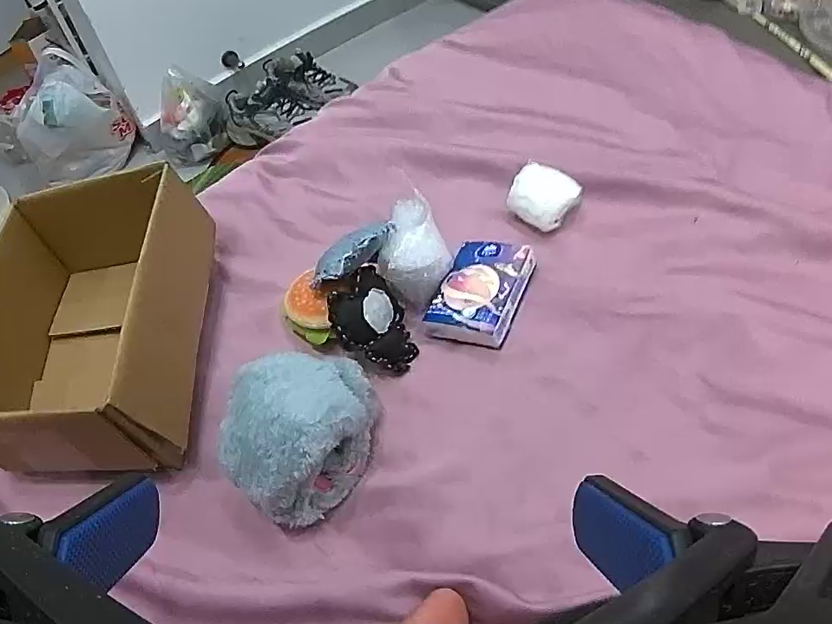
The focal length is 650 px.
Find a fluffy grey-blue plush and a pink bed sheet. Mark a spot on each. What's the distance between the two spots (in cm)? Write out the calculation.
Fluffy grey-blue plush: pixel (299, 418), depth: about 31.2 cm
Pink bed sheet: pixel (781, 320), depth: about 33.4 cm
Difference across the image: about 28.8 cm
Depth difference = 33.4 - 31.2 = 2.2 cm
Straight-line distance = sqrt(difference across the image^2 + depth difference^2) = sqrt(28.8^2 + 2.2^2) = 28.9 cm
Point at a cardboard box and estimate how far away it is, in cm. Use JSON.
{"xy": [73, 367], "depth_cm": 45.4}
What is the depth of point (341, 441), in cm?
32.8
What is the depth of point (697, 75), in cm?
47.8
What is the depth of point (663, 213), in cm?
40.5
